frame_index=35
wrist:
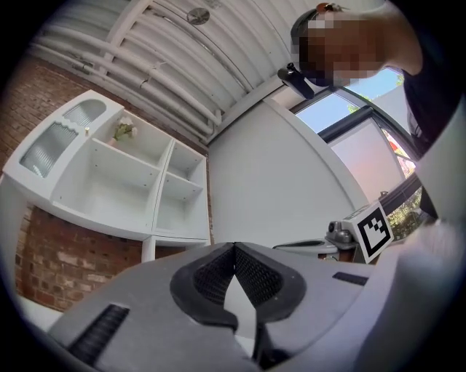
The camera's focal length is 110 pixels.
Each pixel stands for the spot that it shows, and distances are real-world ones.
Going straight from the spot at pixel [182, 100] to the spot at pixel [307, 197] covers 1.672 m.
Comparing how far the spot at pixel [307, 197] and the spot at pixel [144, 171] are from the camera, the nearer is the spot at pixel [144, 171].
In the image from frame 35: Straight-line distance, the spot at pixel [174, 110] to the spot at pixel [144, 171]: 1.065 m.
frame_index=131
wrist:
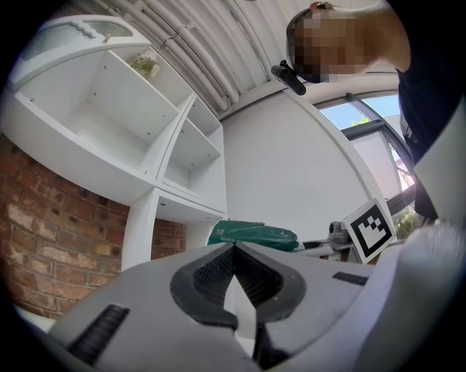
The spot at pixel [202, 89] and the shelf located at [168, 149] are 1.306 m apart.
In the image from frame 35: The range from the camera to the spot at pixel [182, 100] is 1.097 m.
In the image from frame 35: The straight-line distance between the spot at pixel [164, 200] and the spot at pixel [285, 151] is 1.062 m.
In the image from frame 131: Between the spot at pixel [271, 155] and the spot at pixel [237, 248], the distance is 0.931 m.
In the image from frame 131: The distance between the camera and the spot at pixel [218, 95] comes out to 1.091 m.
